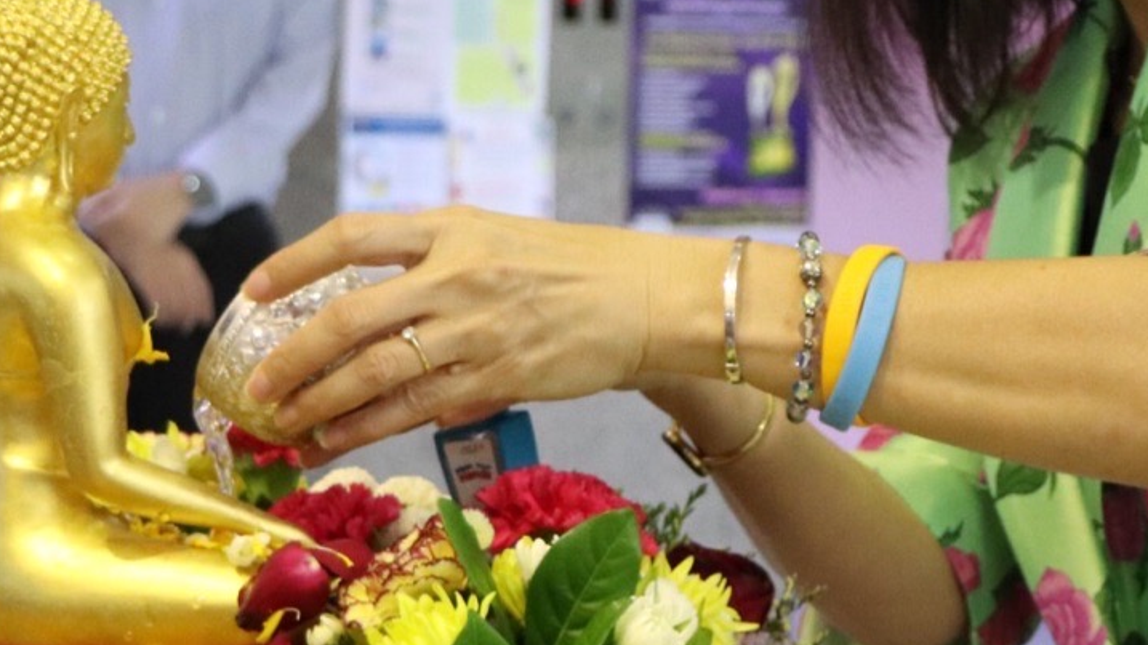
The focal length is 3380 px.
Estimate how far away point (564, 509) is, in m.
1.34
